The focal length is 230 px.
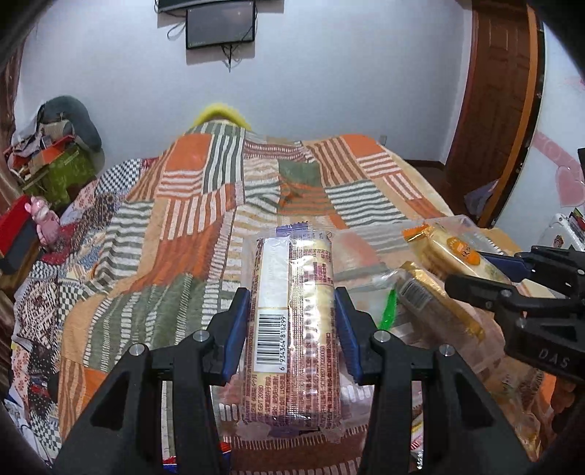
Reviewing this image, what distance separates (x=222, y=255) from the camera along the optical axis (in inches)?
11.52

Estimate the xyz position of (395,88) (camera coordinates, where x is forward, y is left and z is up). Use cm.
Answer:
(132.1, -78.1, 113.7)

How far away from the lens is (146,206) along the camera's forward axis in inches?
16.56

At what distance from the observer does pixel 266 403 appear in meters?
0.073

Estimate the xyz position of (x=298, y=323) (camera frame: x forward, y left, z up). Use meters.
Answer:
(0.096, -0.002, -0.040)

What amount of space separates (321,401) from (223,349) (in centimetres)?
4.6

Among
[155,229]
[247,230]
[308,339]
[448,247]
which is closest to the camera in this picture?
[308,339]

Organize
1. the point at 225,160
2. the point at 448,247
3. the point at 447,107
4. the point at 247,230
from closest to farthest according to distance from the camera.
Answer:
the point at 448,247 < the point at 247,230 < the point at 225,160 < the point at 447,107

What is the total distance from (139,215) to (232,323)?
450mm

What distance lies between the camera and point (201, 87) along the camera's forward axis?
106.0 cm

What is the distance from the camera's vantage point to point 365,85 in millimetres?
1282

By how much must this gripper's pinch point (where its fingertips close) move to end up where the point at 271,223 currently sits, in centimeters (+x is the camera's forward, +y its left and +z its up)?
(25.6, 3.7, 5.7)

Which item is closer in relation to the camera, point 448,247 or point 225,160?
point 448,247

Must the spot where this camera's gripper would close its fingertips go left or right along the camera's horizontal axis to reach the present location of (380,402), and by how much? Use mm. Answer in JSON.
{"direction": "right", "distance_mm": 25}

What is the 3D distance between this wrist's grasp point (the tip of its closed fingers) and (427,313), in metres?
0.138

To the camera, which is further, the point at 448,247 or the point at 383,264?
the point at 383,264

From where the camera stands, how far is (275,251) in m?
0.121

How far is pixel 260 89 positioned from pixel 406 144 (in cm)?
134.3

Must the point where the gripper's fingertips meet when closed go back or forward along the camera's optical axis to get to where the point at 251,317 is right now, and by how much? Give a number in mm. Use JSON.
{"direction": "back", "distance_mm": 30}

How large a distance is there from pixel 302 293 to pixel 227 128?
71.0 centimetres

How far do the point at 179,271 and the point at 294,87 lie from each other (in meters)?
1.397

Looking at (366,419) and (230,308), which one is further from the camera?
(366,419)

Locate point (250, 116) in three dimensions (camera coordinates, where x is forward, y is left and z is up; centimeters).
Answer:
(128.6, 27.8, 77.3)

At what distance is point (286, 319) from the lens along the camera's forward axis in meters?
0.097

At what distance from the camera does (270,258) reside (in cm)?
11.9

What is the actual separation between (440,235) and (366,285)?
4.46 inches

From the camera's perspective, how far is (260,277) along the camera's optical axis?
11.3 centimetres
